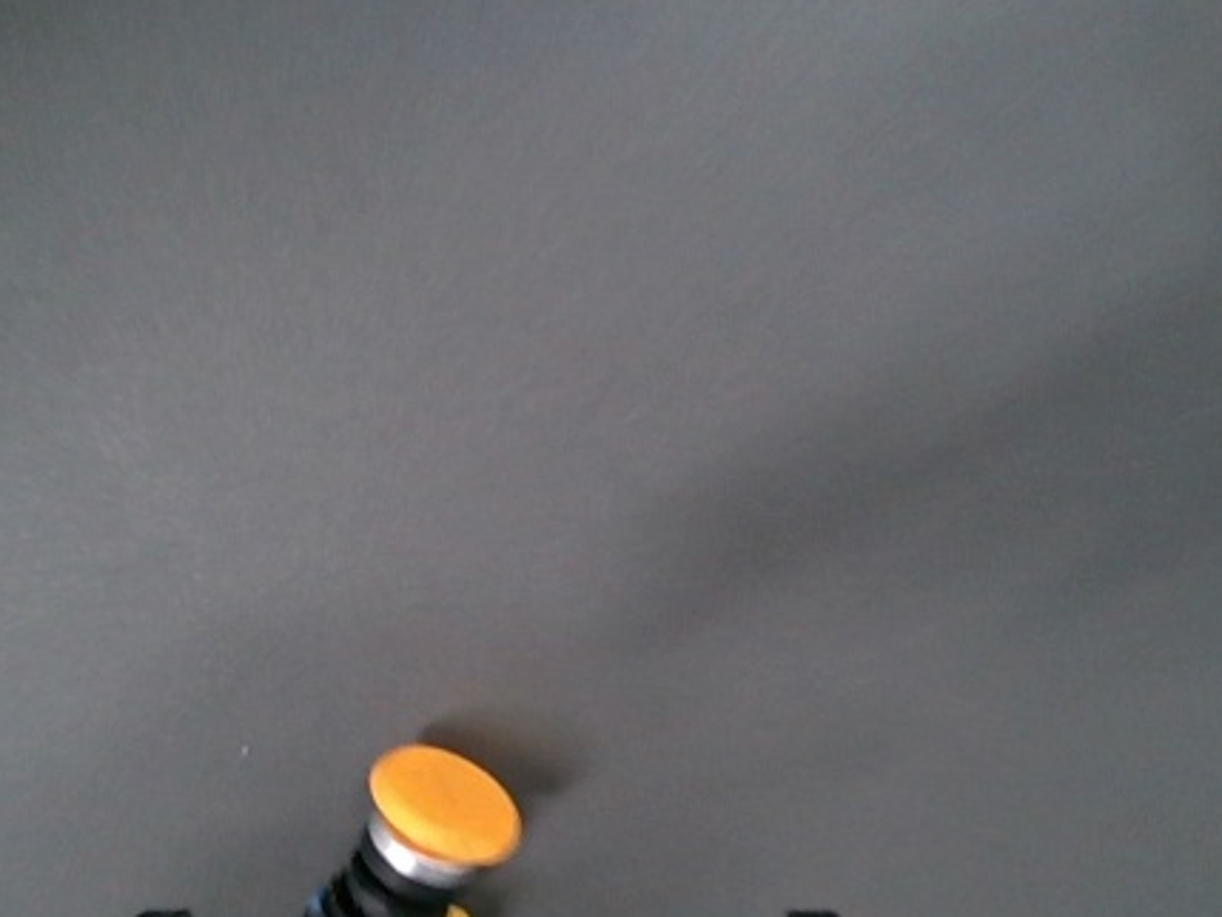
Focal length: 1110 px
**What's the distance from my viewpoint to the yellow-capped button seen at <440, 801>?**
~26.7 centimetres

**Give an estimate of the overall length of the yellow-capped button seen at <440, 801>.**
~4.0 centimetres

